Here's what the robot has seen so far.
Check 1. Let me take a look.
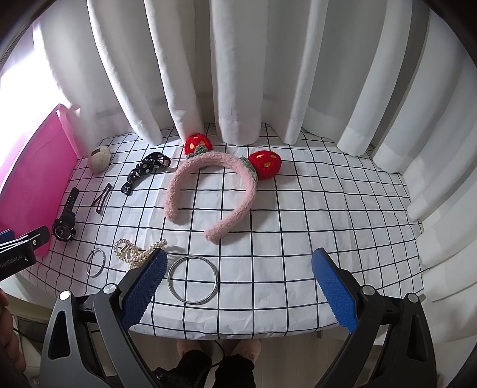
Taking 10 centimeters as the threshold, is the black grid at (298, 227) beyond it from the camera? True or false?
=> true
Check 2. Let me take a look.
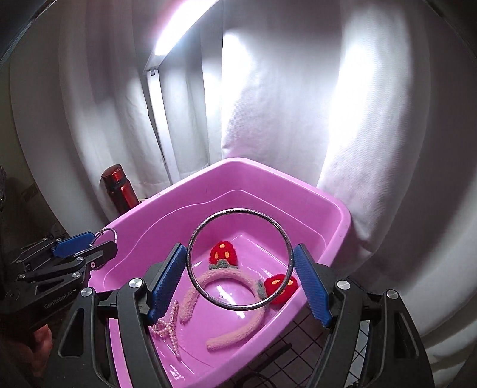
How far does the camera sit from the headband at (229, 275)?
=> Roughly 33.3 centimeters.
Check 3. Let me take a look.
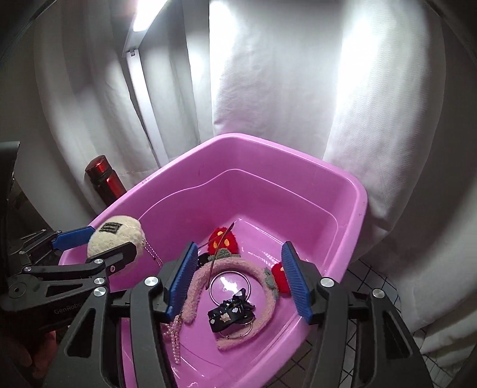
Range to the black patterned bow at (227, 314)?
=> Somewhere near 22.9 centimeters.
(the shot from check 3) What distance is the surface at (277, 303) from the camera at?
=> Roughly 26.8 centimeters.
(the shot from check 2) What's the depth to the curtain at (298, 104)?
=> Approximately 26.9 centimeters.
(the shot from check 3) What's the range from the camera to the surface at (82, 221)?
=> That's 44.1 centimeters.
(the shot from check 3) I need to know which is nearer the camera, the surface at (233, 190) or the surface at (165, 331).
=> I'd say the surface at (165, 331).
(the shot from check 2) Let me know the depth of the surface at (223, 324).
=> It's roughly 27.9 centimeters from the lens.
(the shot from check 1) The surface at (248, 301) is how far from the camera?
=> 22.4 centimeters or so.
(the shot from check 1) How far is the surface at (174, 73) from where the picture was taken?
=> That's 23.6 centimeters.
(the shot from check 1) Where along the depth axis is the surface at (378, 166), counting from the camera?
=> The camera is 36.6 centimeters from the surface at (378, 166).
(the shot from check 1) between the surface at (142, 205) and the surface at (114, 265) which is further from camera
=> The surface at (142, 205) is more distant.
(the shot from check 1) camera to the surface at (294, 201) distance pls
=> About 31.0 centimeters.
